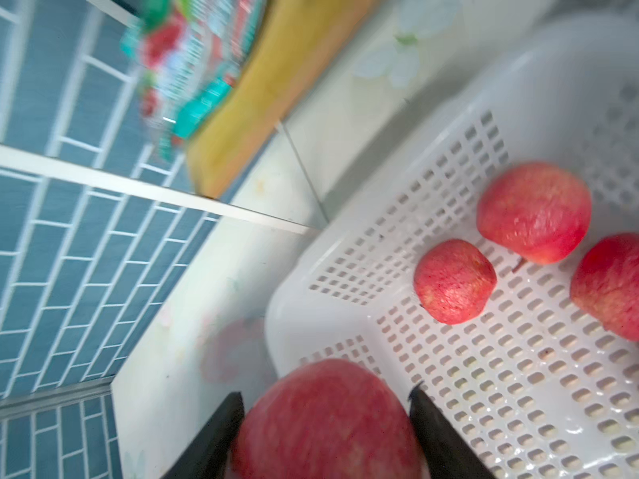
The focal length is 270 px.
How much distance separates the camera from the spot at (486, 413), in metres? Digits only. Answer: 0.210
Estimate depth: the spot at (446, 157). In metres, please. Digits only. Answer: 0.179
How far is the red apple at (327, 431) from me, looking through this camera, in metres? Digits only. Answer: 0.065
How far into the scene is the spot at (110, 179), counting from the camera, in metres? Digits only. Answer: 0.159
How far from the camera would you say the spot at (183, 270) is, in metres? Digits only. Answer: 0.578
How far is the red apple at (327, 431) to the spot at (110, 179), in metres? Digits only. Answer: 0.174
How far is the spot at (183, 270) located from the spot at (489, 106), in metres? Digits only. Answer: 0.588
